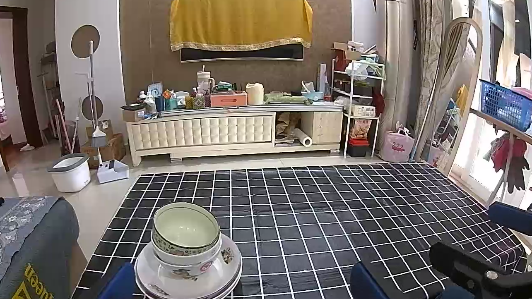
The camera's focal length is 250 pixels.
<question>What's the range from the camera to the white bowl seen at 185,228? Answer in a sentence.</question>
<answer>The camera sees the white bowl seen at 185,228 at a depth of 36.5 centimeters.</answer>
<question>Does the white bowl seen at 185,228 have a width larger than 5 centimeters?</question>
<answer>Yes</answer>
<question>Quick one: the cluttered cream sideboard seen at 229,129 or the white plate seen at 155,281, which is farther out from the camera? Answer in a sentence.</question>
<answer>Depth comparison of the white plate seen at 155,281 and the cluttered cream sideboard seen at 229,129: the farther is the cluttered cream sideboard.</answer>
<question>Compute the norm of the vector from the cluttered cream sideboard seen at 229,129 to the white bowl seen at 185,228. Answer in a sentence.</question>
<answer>The real-world distance between the cluttered cream sideboard seen at 229,129 and the white bowl seen at 185,228 is approximately 152.5 centimeters.</answer>
